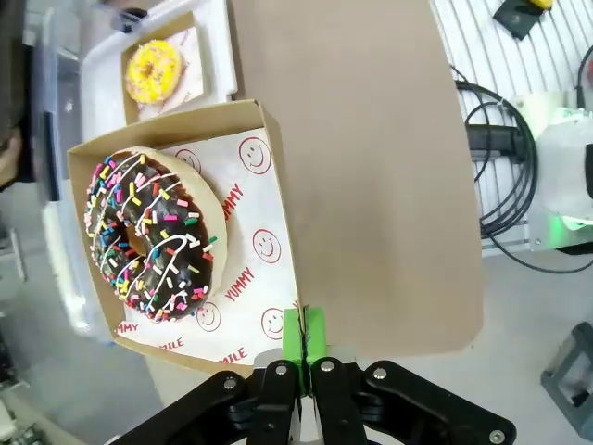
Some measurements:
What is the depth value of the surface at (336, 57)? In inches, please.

13.9 in.

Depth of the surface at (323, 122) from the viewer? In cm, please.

37.2 cm.

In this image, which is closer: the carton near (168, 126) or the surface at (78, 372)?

The carton near (168, 126).

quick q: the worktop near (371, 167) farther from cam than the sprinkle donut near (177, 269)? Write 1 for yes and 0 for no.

1

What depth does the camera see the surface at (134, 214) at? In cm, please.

14.9 cm.

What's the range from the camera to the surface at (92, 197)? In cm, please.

16.0 cm.

